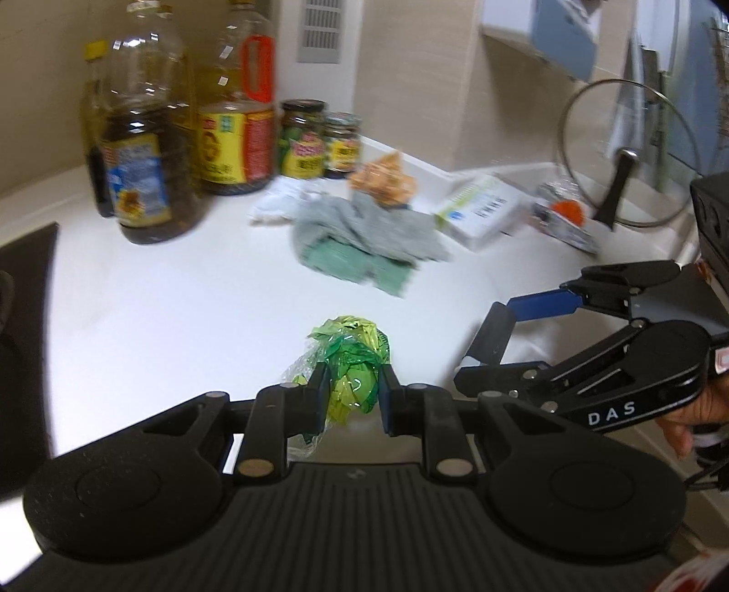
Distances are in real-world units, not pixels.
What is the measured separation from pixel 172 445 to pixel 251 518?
2.8 centimetres

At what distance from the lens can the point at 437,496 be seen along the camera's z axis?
0.051 meters

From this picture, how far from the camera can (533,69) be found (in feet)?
1.336

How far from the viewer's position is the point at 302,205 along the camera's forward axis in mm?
356

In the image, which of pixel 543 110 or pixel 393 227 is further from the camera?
pixel 543 110

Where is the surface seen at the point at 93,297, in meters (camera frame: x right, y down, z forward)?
(-0.256, 0.008, 0.259)

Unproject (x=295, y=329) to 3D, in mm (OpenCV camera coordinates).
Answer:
(-47, 32, 262)

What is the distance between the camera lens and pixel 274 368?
0.231 meters

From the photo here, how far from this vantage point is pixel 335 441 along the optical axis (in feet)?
0.636

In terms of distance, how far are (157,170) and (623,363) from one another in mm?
386

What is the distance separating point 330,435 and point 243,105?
0.380m

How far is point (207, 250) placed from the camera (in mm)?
332

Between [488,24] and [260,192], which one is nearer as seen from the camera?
[488,24]

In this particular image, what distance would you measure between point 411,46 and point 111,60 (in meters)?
0.377

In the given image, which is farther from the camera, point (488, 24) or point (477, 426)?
point (488, 24)

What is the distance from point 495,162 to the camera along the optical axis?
486 millimetres

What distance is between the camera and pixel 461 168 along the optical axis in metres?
0.437
